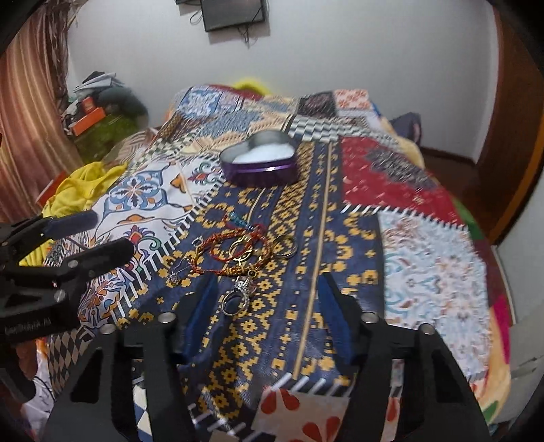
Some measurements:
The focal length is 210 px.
[INFO] point (314,162) depth from viewpoint: 26.1 centimeters
[INFO] point (318,198) depth from viewpoint: 20.7 centimeters
[INFO] point (372,260) depth from viewpoint: 14.2 centimeters
[INFO] point (367,277) depth from viewpoint: 13.4 centimeters
[INFO] point (248,57) depth from viewpoint: 105.5 centimeters
[INFO] point (340,267) depth from viewpoint: 14.6 centimeters
[INFO] depth at point (316,259): 15.6 centimeters
